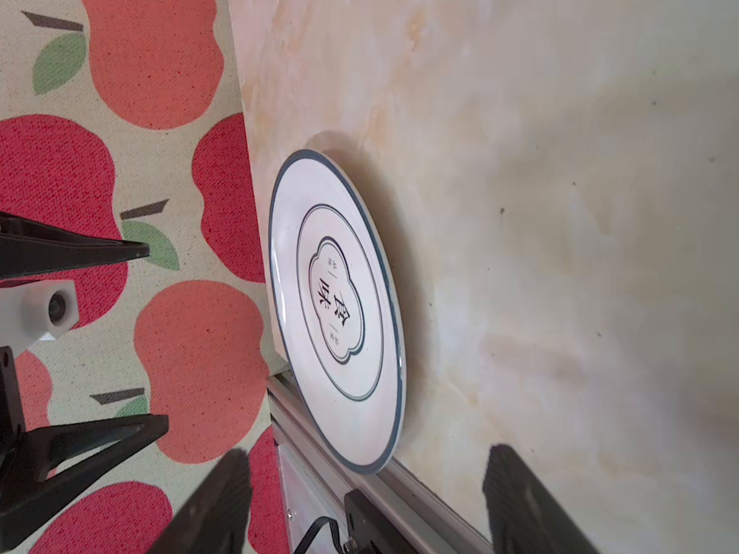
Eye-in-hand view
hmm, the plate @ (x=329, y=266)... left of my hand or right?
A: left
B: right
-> A
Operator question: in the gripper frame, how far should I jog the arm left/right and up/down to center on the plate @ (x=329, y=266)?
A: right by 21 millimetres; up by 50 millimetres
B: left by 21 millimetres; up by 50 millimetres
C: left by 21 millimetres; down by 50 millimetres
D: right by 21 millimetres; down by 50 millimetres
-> C
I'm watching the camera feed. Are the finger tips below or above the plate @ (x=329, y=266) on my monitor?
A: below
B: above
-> A
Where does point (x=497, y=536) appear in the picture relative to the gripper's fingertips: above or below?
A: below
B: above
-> A
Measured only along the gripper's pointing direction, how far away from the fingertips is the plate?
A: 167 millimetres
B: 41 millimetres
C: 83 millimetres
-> A
